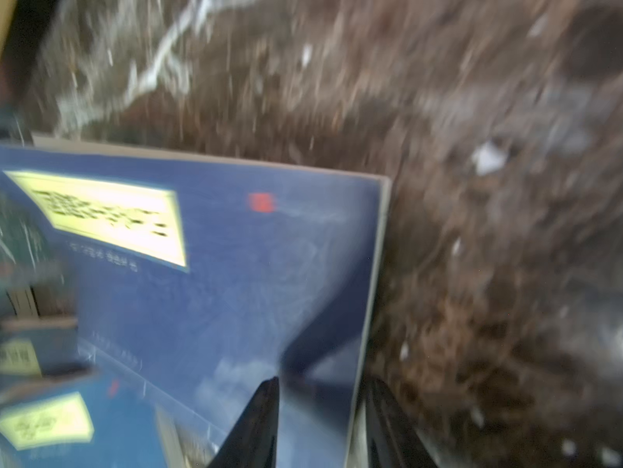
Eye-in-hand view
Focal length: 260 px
Input: I need to know which of point x=437, y=104 and point x=143, y=322 is farther from the camera.
Output: point x=143, y=322
Input: From where this photo was taken, how far away is point x=514, y=215, in inches?
Output: 2.7
Input: depth of point x=608, y=20
In inches, please.
Output: 2.3
Input: Depth ordering question: point x=131, y=424 in front of point x=270, y=364 relative to the camera? (Y/N)
Output: N
Input: please estimate depth for point x=191, y=404
In inches, please.
Output: 5.3
Input: What is the true 3D distance from point x=437, y=104 to point x=608, y=20, in inches?
Output: 1.4
